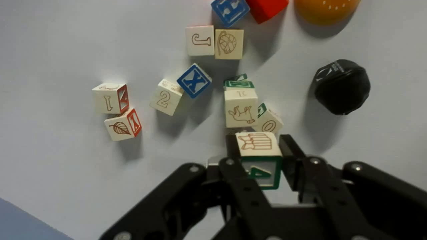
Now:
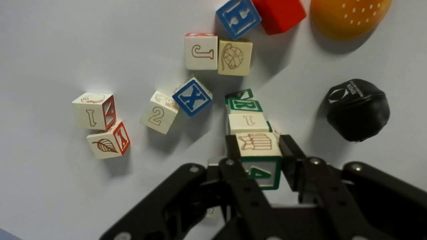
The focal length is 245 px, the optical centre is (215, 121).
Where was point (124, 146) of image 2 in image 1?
[136, 129]
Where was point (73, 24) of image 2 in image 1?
[91, 23]
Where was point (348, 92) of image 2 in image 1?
[332, 70]
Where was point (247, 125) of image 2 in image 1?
[240, 97]
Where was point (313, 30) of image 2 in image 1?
[297, 17]
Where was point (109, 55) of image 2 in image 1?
[122, 48]
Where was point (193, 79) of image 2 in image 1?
[194, 64]
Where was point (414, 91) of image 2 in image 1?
[396, 69]
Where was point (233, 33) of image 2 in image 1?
[226, 22]
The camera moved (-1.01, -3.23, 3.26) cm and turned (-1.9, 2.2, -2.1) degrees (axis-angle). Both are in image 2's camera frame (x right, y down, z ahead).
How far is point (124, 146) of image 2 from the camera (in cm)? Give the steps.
Match in image 1: (136, 129)
Lens distortion: small
Without the rotation = (136, 129) rotated by (1.9, -2.2, 2.1) degrees = (125, 118)
Parallax in y = 118 - 146 = -28 px
Pixels from centre = 118 - 121 = -3 px
Depth = (focal length * move down - pixels from centre * move ahead) / parallax = (245 * (-3.23) - (-3) * 3.26) / (-28) = (-791.35 - (-9.78)) / (-28) = -781.57 / (-28) = 27.9 cm
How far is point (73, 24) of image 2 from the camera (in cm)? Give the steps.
Match in image 1: (91, 23)
Lens distortion: small
Without the rotation = (91, 23) rotated by (1.9, -2.2, 2.1) degrees = (81, 6)
Parallax in y = 6 - 24 = -18 px
Pixels from centre = 6 - 121 = -115 px
Depth = (focal length * move down - pixels from centre * move ahead) / parallax = (245 * (-3.23) - (-115) * 3.26) / (-18) = (-791.35 - (-374.9)) / (-18) = -416.45 / (-18) = 23.1 cm
